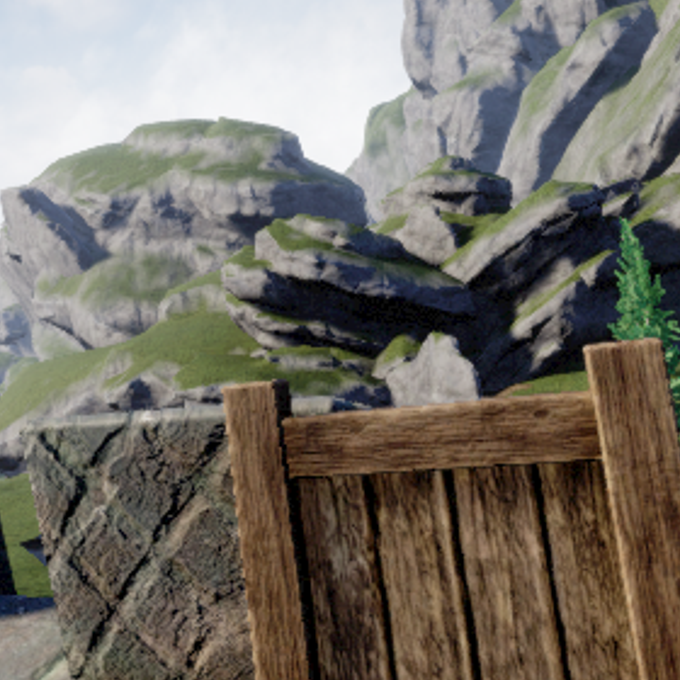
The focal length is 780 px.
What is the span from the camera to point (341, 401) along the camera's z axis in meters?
2.60

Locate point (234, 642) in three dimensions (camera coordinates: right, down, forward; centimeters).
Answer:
(-39, 106, 280)

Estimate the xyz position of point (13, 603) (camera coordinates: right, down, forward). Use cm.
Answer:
(-168, 133, 386)

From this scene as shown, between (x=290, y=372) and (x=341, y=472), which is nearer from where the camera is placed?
(x=341, y=472)

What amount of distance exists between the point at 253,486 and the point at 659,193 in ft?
226

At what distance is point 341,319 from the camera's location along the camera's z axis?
59726 mm

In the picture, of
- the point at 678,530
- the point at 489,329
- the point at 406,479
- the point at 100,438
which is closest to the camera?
the point at 678,530

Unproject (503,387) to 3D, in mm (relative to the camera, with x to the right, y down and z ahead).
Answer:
(11601, 3269, 60350)

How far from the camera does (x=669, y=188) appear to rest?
64.7m

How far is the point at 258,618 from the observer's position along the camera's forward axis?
2.16 metres

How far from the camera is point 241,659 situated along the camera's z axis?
2.81m

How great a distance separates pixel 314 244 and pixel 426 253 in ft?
34.1

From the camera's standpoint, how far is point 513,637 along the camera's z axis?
6.72ft

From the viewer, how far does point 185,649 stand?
9.45ft

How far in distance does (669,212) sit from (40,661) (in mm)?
65030

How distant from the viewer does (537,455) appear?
1994 millimetres

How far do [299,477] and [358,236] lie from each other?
57910 mm

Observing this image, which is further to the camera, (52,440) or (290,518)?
(52,440)

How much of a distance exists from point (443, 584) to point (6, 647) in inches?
92.0

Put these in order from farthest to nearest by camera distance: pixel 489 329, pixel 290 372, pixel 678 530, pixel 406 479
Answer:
pixel 489 329 → pixel 290 372 → pixel 406 479 → pixel 678 530

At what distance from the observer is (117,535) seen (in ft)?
9.45

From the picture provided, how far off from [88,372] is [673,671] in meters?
68.1

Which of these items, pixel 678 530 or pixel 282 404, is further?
pixel 282 404
